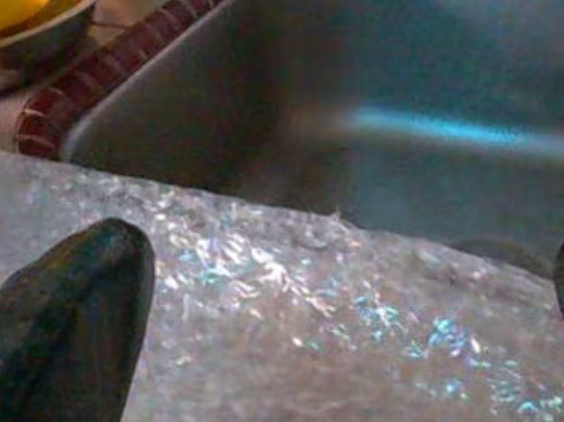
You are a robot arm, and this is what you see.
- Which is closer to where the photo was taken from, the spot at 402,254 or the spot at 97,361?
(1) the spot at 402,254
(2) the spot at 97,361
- (2)
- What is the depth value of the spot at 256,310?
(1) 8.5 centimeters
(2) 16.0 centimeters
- (2)
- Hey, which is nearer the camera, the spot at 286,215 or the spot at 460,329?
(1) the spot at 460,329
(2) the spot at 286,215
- (1)
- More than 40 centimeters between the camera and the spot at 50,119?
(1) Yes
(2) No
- (2)
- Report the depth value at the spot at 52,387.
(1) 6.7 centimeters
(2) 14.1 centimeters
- (1)
